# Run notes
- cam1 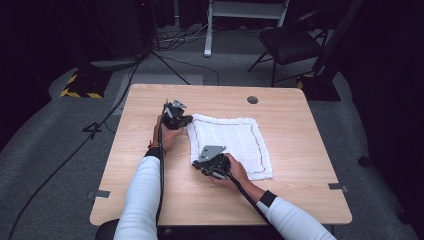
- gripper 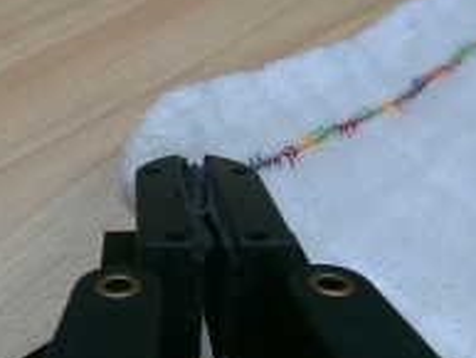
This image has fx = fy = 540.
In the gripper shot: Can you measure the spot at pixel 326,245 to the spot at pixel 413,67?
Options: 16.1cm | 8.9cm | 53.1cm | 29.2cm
8.9cm
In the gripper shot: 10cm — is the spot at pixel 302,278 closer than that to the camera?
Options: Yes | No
Yes
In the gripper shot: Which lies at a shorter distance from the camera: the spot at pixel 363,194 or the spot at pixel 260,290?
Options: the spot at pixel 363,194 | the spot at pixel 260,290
the spot at pixel 260,290
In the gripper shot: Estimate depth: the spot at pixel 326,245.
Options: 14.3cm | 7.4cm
14.3cm
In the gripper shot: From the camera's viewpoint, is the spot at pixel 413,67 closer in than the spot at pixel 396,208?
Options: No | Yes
No
